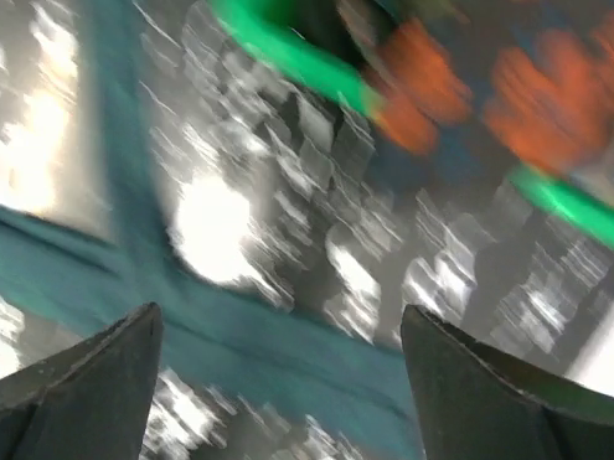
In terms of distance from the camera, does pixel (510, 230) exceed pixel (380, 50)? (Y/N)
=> Y.
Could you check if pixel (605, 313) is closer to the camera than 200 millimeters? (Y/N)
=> N.
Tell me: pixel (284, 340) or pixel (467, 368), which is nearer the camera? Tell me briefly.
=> That would be pixel (467, 368).
